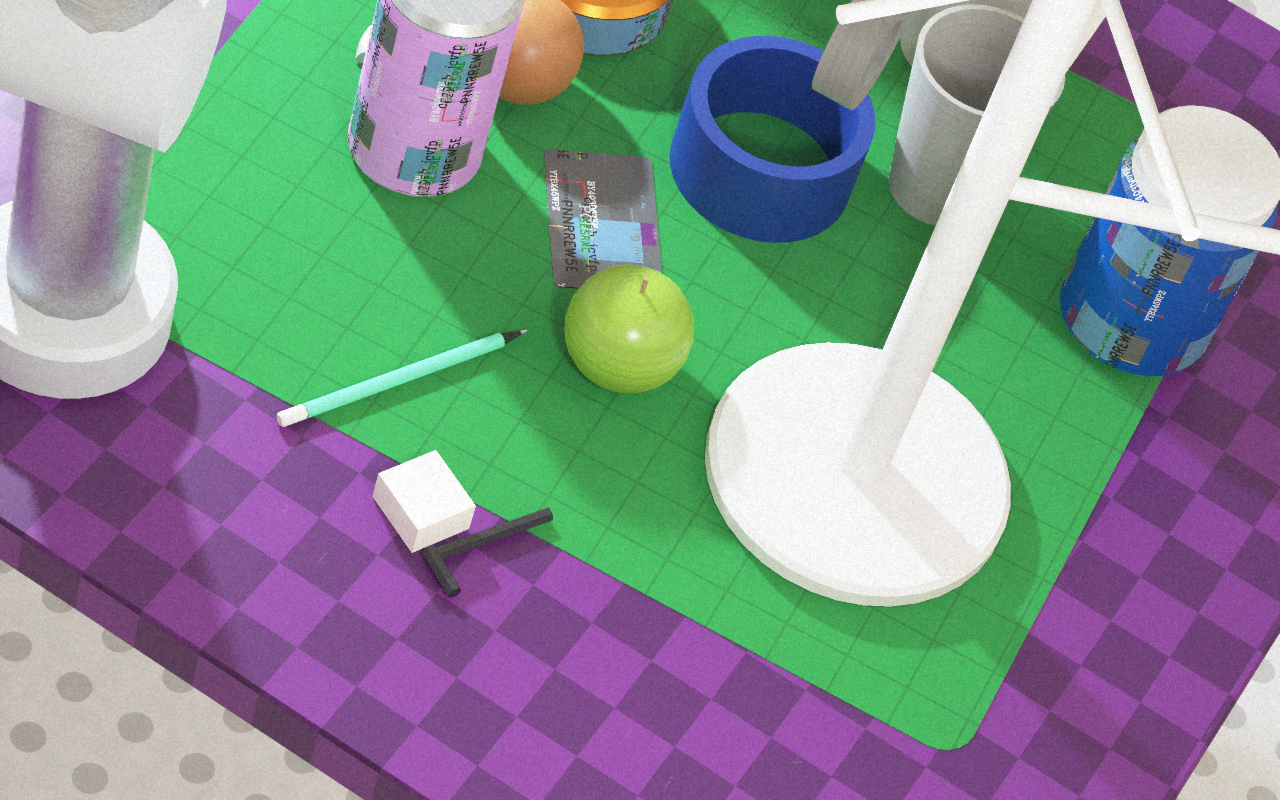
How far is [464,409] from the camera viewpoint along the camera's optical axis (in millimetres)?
1694

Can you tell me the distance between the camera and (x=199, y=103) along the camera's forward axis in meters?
1.771

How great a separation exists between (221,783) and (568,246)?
3.115 feet

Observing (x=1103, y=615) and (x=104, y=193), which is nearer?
(x=104, y=193)

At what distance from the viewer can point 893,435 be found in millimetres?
1671

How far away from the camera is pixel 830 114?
5.980 feet

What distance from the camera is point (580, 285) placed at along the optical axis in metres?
1.752

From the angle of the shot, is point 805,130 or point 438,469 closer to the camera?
point 438,469

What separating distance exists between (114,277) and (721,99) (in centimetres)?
35.3

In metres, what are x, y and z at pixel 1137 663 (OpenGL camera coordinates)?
(0.229, -0.121, -1.688)

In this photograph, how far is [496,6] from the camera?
5.519ft

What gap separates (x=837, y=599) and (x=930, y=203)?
0.241m

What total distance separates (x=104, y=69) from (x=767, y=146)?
0.440m

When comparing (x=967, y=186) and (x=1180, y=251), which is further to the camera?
(x=1180, y=251)

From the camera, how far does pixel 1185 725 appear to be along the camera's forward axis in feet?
5.487

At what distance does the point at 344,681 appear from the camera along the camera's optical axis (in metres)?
1.592

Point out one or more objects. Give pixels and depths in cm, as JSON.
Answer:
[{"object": "pen", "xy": [395, 378], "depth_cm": 168.8}, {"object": "card", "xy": [599, 214], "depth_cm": 178.1}]

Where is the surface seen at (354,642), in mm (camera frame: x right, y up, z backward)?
(-125, -106, -1605)
